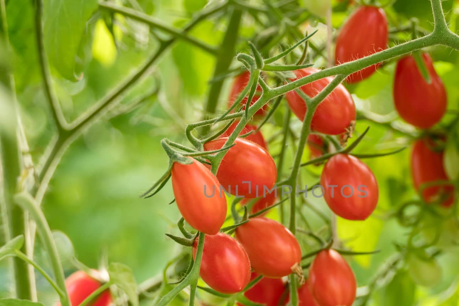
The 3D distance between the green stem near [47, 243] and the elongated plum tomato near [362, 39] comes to 0.196m.
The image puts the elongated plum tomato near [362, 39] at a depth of 0.490m.
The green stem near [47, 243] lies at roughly 0.468m from the camera.
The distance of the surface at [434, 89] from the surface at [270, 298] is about 0.153m.
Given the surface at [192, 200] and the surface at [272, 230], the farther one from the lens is the surface at [272, 230].
